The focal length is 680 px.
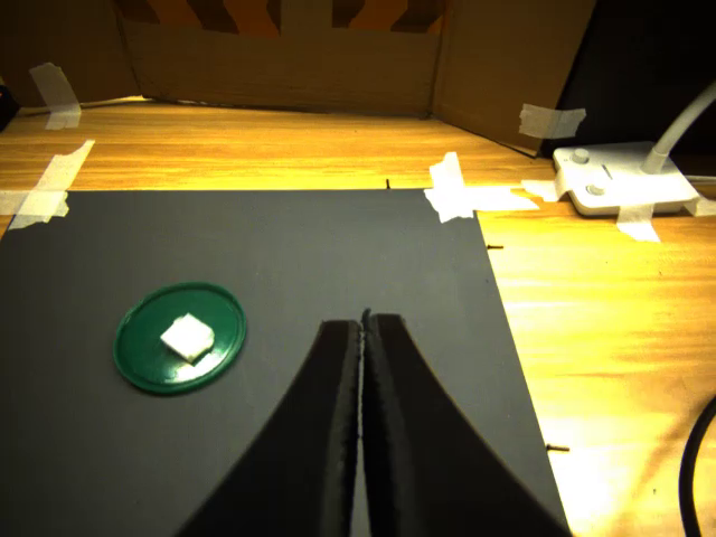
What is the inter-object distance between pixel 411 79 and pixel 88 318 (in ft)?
0.98

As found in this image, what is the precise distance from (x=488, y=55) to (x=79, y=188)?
306mm

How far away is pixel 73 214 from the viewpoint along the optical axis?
1.525 ft

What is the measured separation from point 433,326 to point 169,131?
0.27m

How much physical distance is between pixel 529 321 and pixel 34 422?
0.29 meters

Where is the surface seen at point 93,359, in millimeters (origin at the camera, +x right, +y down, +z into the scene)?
(-152, 52, 393)

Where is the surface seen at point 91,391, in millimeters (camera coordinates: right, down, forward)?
(-148, 68, 380)

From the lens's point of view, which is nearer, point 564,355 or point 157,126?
point 564,355

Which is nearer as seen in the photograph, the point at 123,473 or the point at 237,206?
the point at 123,473

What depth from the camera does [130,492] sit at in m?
0.34

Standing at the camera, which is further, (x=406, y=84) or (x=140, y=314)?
(x=406, y=84)

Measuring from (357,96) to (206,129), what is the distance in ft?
0.40

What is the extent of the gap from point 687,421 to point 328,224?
24.6 centimetres

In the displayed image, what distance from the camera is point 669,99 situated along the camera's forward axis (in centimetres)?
48.5

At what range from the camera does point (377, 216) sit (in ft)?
1.54

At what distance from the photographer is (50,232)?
17.91 inches

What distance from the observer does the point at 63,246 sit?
1.465ft

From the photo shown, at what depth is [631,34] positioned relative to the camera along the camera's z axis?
1.428ft

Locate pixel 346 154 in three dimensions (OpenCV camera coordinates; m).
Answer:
(-0.009, -0.086, 0.514)

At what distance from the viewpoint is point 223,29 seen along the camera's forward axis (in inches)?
20.04

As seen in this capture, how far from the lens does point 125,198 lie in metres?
0.47
